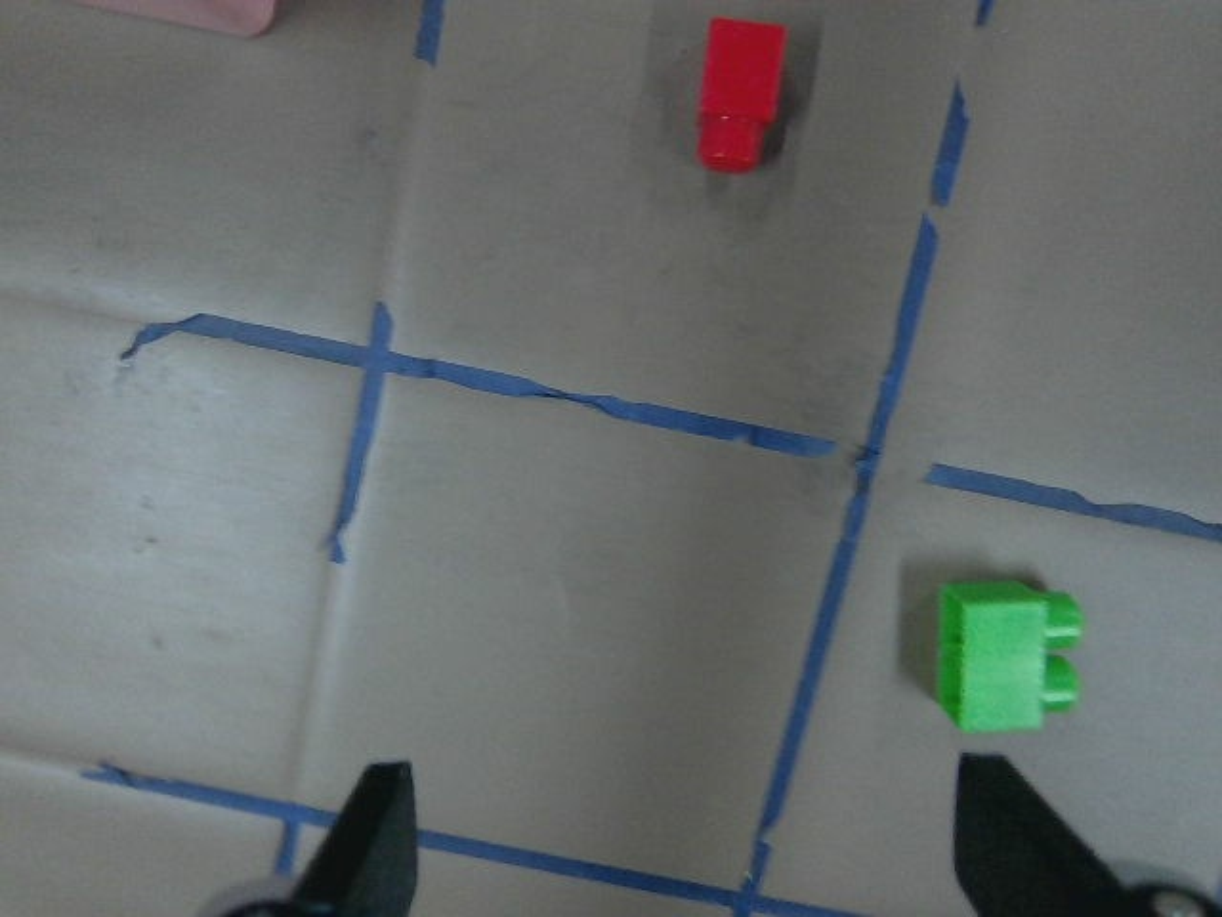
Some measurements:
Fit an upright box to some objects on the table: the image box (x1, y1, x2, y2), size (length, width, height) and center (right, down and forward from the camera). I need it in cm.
1. red toy block: [699, 17, 787, 172], [5.7, 3.2, 3.2], [5.4, -15.3, 38.1] cm
2. green toy block: [938, 581, 1085, 732], [6.5, 6.1, 3.2], [18.7, 9.0, 41.9] cm

